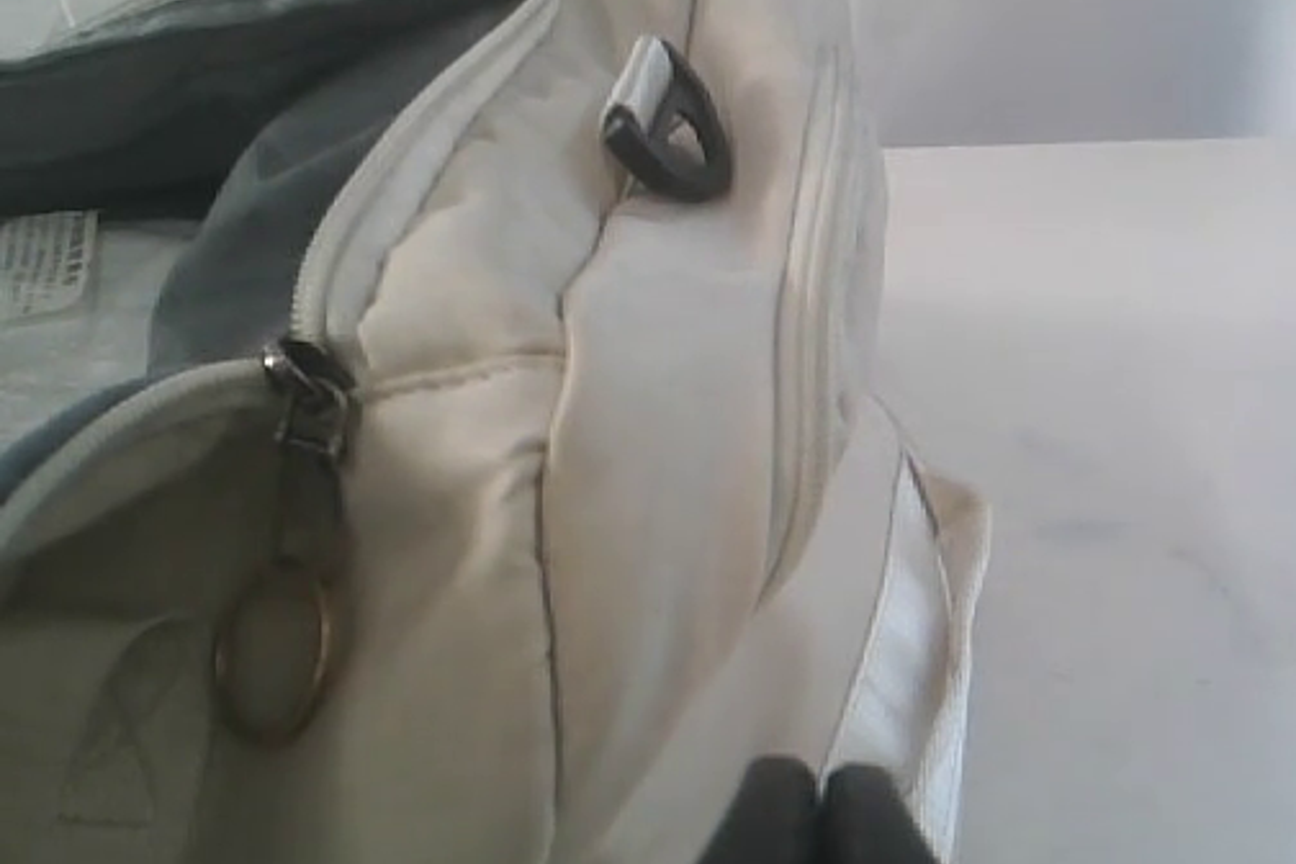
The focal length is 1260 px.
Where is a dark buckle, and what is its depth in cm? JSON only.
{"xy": [672, 114], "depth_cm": 27.1}
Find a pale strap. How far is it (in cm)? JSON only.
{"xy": [914, 657], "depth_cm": 34.2}
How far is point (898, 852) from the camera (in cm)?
9.8
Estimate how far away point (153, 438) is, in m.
0.182
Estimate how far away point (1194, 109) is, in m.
0.703
